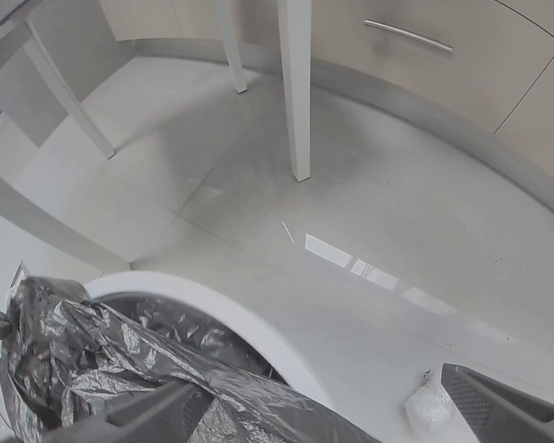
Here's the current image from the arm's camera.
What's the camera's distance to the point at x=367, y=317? 12.4 in.
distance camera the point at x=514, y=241 13.0 in.
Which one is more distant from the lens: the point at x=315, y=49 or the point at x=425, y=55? The point at x=315, y=49.
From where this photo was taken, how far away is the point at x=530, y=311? 10.3 in.
